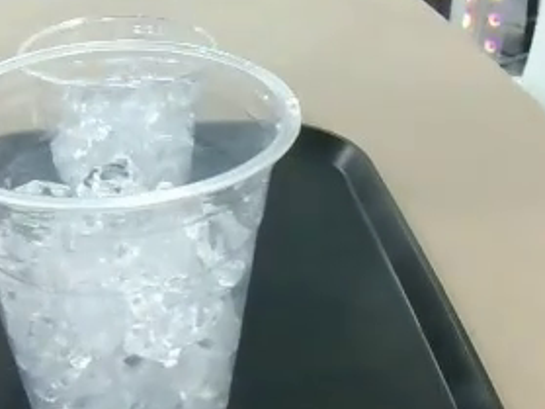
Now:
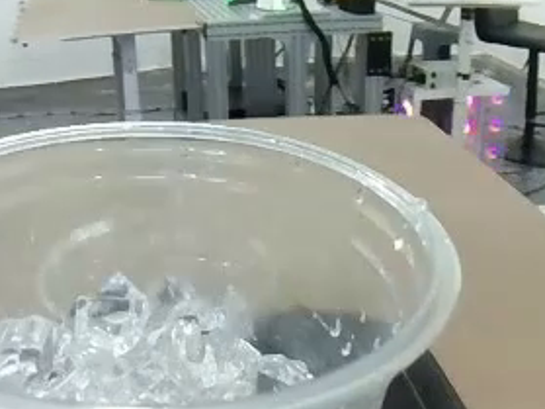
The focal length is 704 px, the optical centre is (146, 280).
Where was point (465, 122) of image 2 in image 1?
[465, 12]
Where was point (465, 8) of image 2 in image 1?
out of view
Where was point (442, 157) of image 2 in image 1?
[412, 17]
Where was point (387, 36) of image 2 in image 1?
out of view
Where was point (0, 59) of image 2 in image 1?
out of view
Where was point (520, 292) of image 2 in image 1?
[466, 127]
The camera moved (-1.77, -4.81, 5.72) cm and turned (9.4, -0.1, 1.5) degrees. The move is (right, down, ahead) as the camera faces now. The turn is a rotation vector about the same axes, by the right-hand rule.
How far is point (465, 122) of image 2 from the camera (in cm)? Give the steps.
In image 1: (465, 12)
Lens distortion: too large to triangulate
Depth ≈ 247.4 cm
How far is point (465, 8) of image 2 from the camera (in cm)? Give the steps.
In image 1: out of view, so can't triangulate
Depth ≈ 216.9 cm
